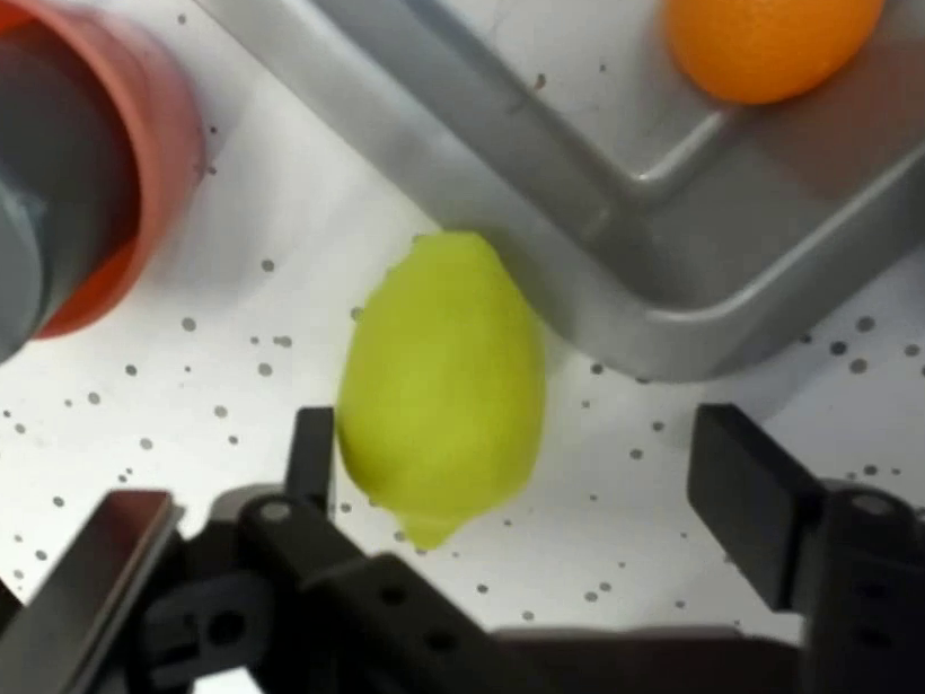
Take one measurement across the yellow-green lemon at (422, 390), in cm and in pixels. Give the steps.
Real size ~ 3.7 cm
Edge pixels: (341, 390), (544, 390)
Apparent size = 544 - 341 = 203 px
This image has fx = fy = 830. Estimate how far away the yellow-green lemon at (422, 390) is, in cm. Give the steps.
Depth = focal length * real size / apparent size = 830 * 3.7 / 203 = 15.1 cm
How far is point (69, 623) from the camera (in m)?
0.093
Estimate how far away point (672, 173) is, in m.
0.205
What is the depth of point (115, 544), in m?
0.107
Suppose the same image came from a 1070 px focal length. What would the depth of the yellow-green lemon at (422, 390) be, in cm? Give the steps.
Depth = focal length * real size / apparent size = 1070 * 3.7 / 203 = 19.5 cm
